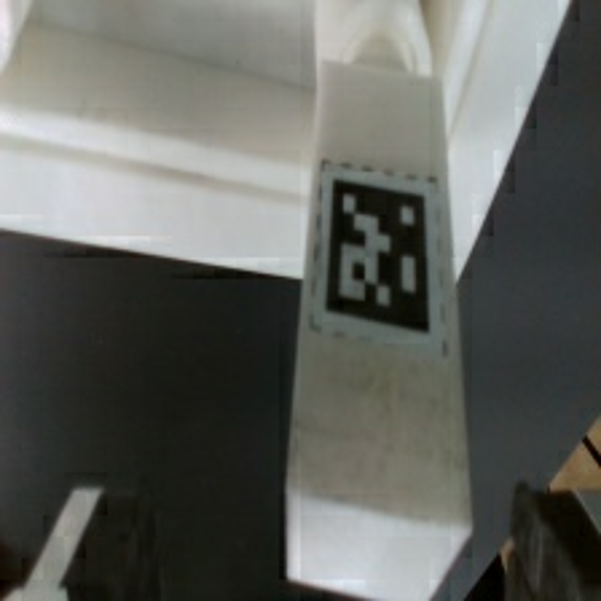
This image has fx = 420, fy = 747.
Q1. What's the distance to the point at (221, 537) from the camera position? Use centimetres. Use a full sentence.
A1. Measured from the camera, the point at (221, 537) is 30.4 centimetres away.

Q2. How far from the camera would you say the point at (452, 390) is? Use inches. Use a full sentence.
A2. The distance between the lens and the point at (452, 390) is 3.0 inches.

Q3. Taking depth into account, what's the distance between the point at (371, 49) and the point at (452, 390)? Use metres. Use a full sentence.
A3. The distance separating the point at (371, 49) and the point at (452, 390) is roughly 0.064 metres.

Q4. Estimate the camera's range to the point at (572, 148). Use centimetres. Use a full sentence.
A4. The distance between the lens and the point at (572, 148) is 16.6 centimetres.

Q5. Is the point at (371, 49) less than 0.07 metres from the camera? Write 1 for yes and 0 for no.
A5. 0

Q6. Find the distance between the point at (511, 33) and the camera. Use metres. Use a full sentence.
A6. The camera is separated from the point at (511, 33) by 0.111 metres.

